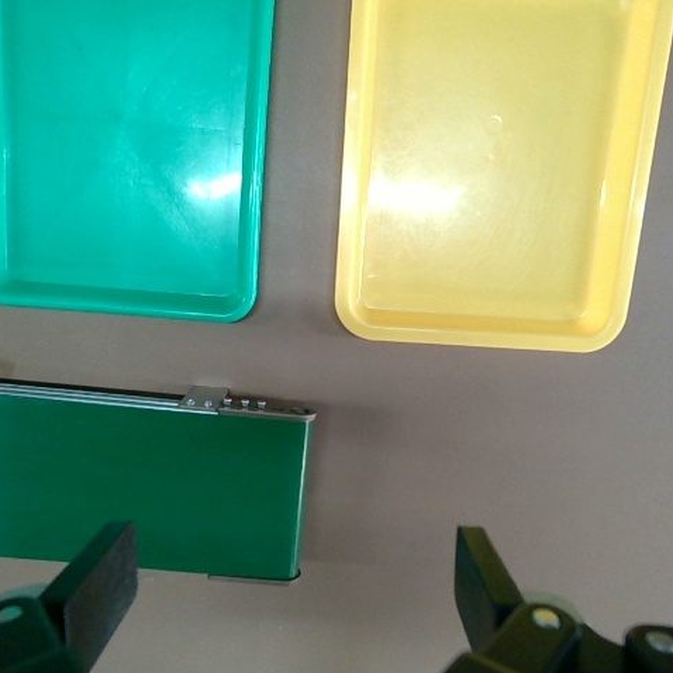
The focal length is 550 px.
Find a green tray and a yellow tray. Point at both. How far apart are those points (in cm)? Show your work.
Green tray: pixel (116, 113), depth ≈ 47.6 cm
Yellow tray: pixel (504, 116), depth ≈ 48.1 cm
Offset across the image ≈ 34.3 cm
Depth offset = 48.1 - 47.6 = 0.5 cm
Distance = √(offset across the image² + depth offset²) = √(34.3² + 0.5²) = 34.3 cm
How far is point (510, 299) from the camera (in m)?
0.512
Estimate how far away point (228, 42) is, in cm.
46.7
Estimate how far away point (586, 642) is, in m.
0.102
